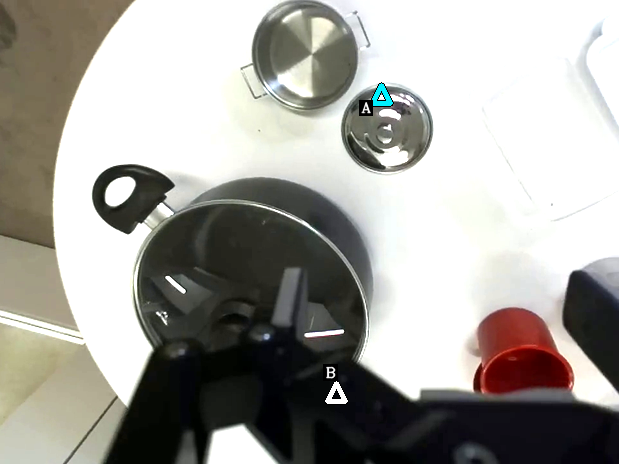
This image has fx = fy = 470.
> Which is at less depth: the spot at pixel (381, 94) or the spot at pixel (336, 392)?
spot at pixel (336, 392)
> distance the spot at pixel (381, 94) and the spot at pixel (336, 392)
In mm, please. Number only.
427
